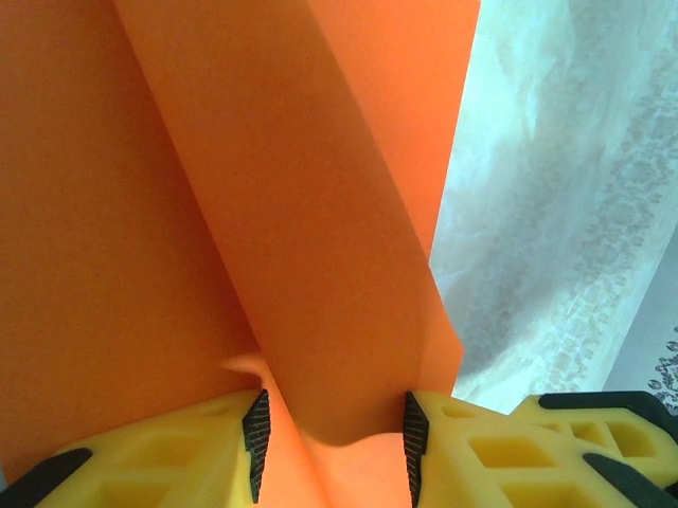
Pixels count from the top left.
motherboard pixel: Motherboard not visible
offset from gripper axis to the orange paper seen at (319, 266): Left 0.3cm, up 3.7cm
